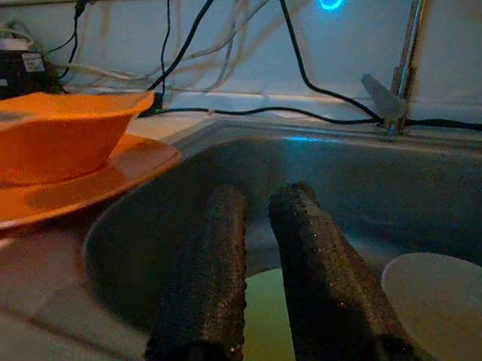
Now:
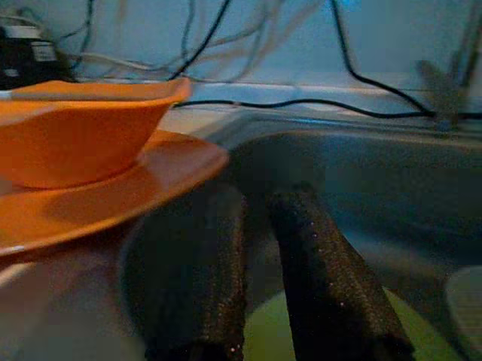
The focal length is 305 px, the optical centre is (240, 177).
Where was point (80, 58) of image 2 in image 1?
[68, 68]
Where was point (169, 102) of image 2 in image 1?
[132, 113]
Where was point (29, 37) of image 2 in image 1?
[19, 49]
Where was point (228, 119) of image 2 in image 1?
[201, 126]
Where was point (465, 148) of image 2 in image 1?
[406, 150]
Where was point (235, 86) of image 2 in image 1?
[211, 95]
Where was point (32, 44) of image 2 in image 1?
[22, 56]
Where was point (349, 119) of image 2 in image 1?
[310, 125]
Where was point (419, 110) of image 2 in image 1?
[370, 117]
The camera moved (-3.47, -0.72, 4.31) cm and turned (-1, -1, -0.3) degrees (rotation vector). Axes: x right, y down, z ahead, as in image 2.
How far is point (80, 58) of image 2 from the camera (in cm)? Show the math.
In image 1: (68, 68)
Lens distortion: small
Without the rotation = (68, 68) rotated by (1, 1, 0.3) degrees = (74, 62)
Parallax in x = 74 - 80 = -6 px, too small to triangulate
Depth: about 60.0 cm
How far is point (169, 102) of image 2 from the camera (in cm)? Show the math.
In image 1: (132, 113)
Lens distortion: small
Without the rotation = (132, 113) rotated by (1, 1, 0.3) degrees = (138, 107)
Parallax in x = 138 - 169 = -31 px
Pixels from centre = 138 - 240 = -102 px
Depth = (focal length * move right - pixels from centre * move ahead) / parallax = (305 * (-3.47) - (-102) * 4.31) / (-31) = (-1058.35 - (-439.62)) / (-31) = -618.73 / (-31) = 20.0 cm
